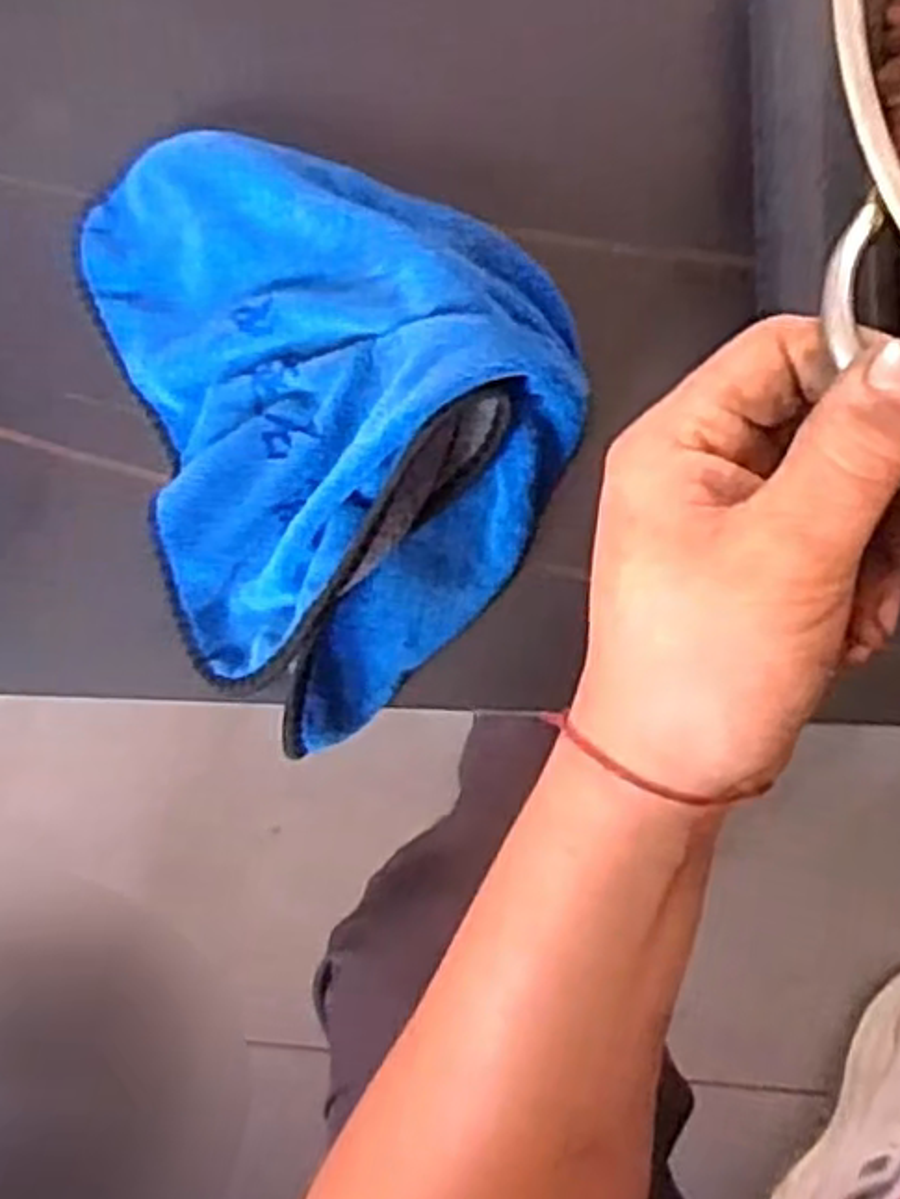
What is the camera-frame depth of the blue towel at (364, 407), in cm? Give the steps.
Opposite edges: (298, 152), (298, 761)
Real size parallel to the image plane ~ 24.6 cm
Size in pixels = 761 - 152 = 609 px
Focal length ~ 1120 px
Distance from the camera = focal length * real size / size in pixels = 1120 * 24.6 / 609 = 45.2 cm
